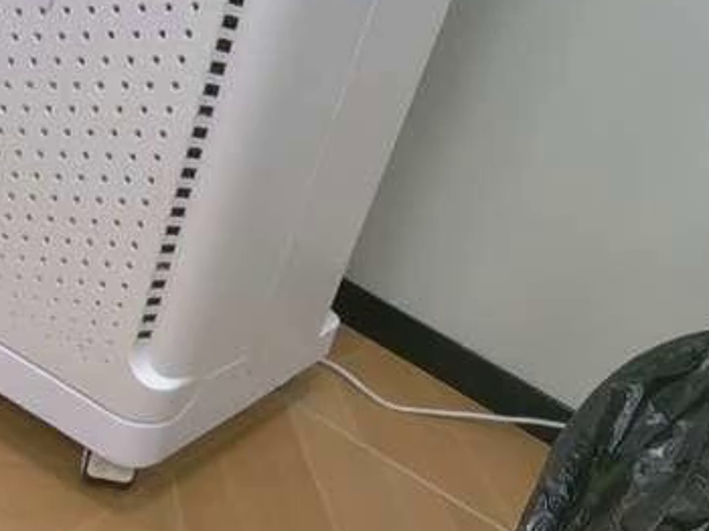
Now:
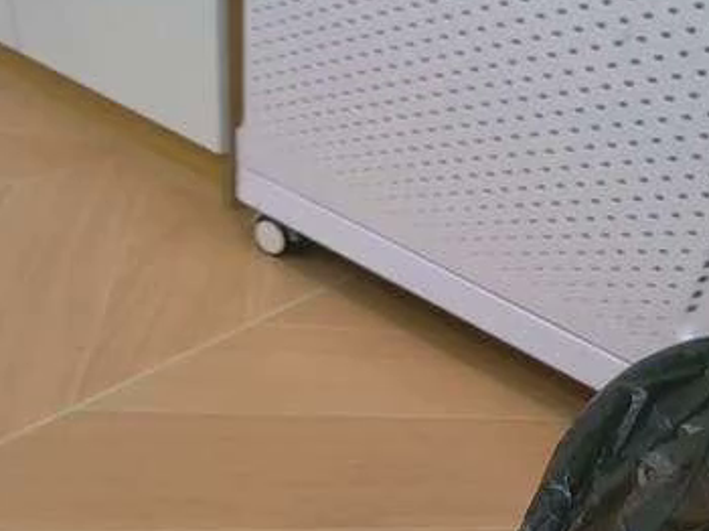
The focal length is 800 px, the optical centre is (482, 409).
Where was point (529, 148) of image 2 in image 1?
out of view
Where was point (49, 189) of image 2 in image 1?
out of view
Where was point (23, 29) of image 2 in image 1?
out of view
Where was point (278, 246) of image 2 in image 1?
out of view
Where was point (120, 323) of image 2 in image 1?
out of view
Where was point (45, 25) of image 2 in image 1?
out of view
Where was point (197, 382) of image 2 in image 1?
out of view
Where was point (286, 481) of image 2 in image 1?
out of view
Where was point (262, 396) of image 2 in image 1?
out of view
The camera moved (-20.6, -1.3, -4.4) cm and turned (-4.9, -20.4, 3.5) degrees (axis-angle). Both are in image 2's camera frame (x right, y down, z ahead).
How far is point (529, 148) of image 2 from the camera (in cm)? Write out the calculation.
Match in image 1: out of view, so can't triangulate
Depth by eye ~ 66.2 cm
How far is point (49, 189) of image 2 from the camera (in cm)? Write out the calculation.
Match in image 1: out of view, so can't triangulate
Depth by eye ~ 95.1 cm
